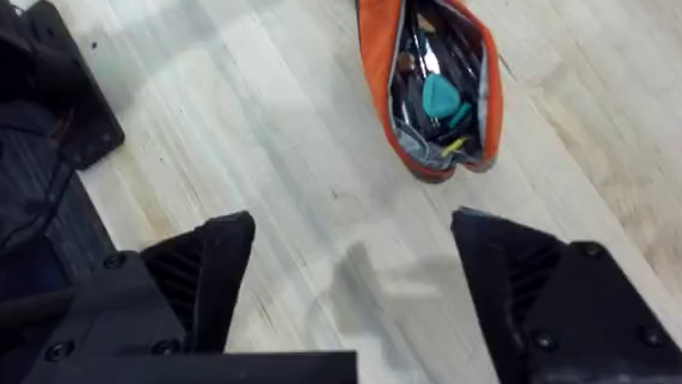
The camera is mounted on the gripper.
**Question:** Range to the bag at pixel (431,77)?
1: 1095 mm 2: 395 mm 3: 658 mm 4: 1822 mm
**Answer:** 2

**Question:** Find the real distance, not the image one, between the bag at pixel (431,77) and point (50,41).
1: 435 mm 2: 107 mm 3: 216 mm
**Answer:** 1

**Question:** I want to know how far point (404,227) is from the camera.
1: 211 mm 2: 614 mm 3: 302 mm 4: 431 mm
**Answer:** 4

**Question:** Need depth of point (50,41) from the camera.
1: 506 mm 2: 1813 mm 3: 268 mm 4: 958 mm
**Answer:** 1

